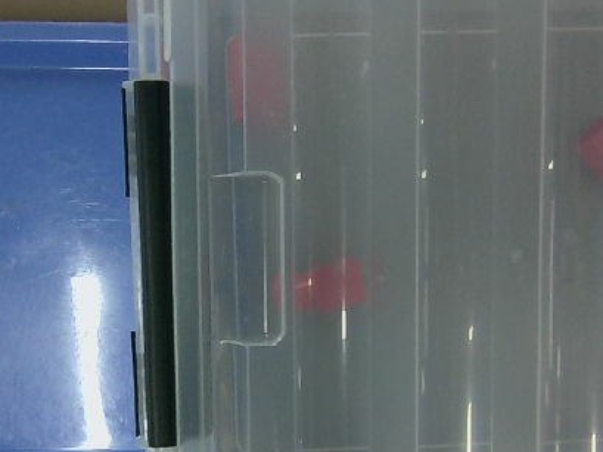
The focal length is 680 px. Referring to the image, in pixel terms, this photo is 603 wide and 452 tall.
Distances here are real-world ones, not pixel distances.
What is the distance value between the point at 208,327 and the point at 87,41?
242 millimetres

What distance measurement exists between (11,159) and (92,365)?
162 millimetres

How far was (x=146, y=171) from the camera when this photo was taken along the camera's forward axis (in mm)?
321

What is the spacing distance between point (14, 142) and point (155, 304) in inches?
9.15

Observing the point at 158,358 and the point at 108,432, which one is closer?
the point at 158,358

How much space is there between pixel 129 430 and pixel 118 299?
0.10 m

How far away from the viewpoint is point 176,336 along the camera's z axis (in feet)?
1.06

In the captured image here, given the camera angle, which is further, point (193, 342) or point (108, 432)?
point (108, 432)

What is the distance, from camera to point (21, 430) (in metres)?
0.49

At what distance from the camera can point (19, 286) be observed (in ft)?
1.59

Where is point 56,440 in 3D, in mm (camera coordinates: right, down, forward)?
(-182, 160, 491)

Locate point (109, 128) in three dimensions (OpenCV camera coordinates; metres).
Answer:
(-0.139, -0.070, 0.488)

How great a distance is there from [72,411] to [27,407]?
3.4 centimetres

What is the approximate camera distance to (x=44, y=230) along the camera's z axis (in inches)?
19.12

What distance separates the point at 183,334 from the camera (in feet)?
1.06

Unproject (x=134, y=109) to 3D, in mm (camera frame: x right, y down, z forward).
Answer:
(-79, -55, 321)

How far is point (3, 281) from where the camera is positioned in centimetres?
48.4

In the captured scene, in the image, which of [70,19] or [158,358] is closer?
[158,358]

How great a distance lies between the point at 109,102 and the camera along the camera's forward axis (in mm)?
487

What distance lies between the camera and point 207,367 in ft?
1.09

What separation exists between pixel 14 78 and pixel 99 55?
67 millimetres
